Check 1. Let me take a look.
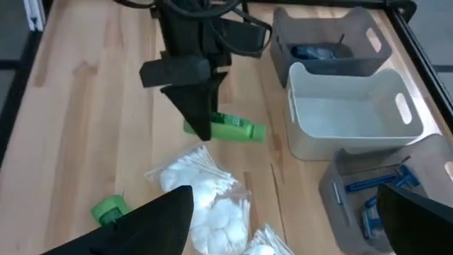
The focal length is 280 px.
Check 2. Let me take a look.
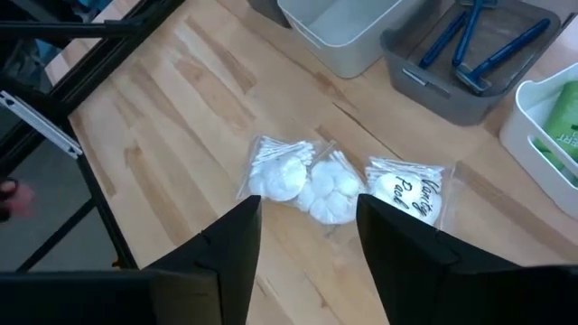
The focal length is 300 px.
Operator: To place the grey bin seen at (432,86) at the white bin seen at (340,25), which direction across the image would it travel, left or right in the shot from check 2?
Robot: Left.
